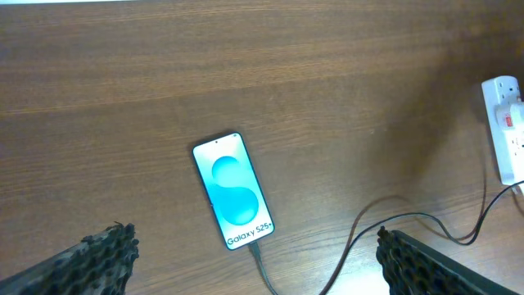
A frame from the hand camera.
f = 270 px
Where would the white elongated power strip be in the camera's coordinate system (x forward, y right, z down)? Give x, y, z in cm. -> 49.9, 45.3, -10.9
Identify the phone and give its position relative to the camera as x, y, z in cm, using the axes x forward, y right, z down. -> 38.5, -4.6, 4.7
